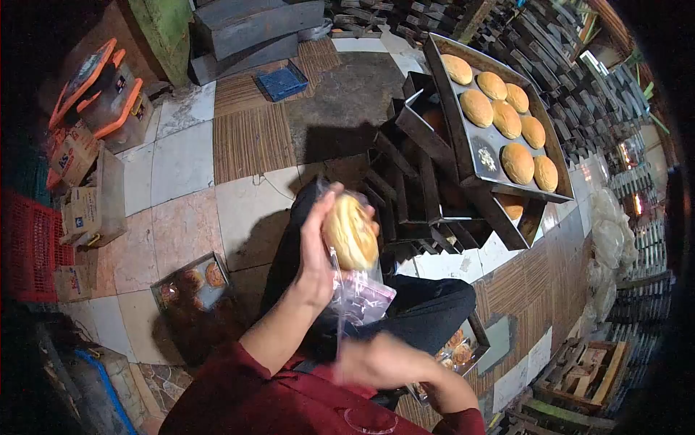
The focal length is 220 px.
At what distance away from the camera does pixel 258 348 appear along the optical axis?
261mm

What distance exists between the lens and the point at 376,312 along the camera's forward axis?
1.687 feet

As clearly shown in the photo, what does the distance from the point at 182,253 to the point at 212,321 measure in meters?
0.32

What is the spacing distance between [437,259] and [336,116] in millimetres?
859

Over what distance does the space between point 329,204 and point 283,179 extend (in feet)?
2.41

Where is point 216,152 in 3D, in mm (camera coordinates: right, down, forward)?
(-600, -311, 900)

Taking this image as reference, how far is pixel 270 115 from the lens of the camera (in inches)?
38.91

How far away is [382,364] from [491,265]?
1094 mm

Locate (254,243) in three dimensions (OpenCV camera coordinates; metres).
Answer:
(-0.366, 0.105, 0.865)

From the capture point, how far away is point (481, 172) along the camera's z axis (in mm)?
356

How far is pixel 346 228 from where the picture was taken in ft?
0.78

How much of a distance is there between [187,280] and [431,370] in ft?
3.08

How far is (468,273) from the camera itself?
0.98 metres

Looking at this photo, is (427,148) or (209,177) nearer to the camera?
(427,148)

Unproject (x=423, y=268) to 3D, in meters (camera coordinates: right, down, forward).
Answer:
(0.370, 0.230, 0.953)

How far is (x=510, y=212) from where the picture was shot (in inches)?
15.76

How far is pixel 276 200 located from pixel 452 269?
88.1cm

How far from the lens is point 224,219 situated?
86.0cm

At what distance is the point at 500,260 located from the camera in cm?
101.7
